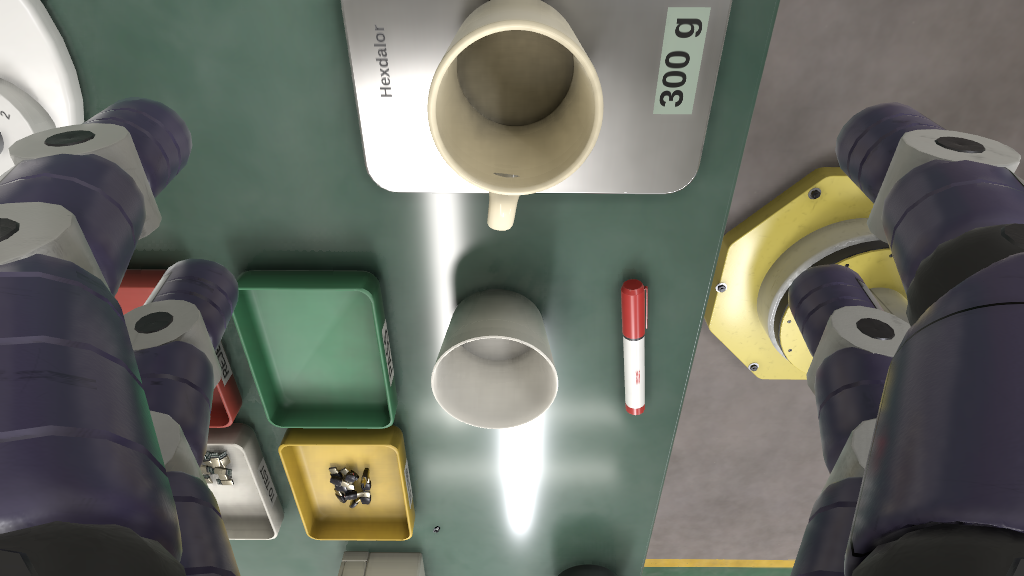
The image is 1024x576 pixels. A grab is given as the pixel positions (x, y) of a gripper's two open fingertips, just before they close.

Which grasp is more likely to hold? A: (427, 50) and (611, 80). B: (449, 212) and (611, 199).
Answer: A

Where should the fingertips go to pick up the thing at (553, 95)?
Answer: [[439, 50], [593, 60]]

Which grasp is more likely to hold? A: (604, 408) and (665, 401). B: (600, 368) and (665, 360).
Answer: B

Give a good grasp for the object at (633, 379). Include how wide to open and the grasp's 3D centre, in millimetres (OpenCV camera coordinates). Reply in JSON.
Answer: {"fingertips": [[609, 348], [654, 345]], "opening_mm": 37, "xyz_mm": [100, 49, 477]}

